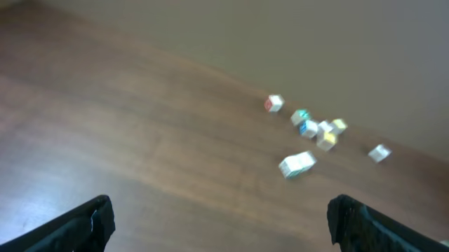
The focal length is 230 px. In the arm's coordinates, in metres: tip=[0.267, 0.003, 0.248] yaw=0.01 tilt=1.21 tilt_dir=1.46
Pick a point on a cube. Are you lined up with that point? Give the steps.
Cube: pixel (297, 164)
Where the gripper would land, going straight down: below the image
Offset right in the image ≈ 0.220 m
Offset up in the image ≈ 0.204 m
Image right, in the arm's axes = (cos(yaw), sin(yaw)) = (cos(0.01), sin(0.01)) = (1.000, 0.010)
Image up, in the arm's axes = (-sin(yaw), cos(yaw)) = (-0.010, 1.000)
Move = offset right × image right + offset up × image up = 0.220 × (1.000, 0.010) + 0.204 × (-0.010, 1.000) = (0.218, 0.206) m
Goal = tip + move = (0.267, 0.003) + (0.218, 0.206) = (0.485, 0.209) m
Distance to move = √(0.218² + 0.206²) = 0.300 m
Lined up (within 0.02 m)? 0.300 ≥ 0.02, so no
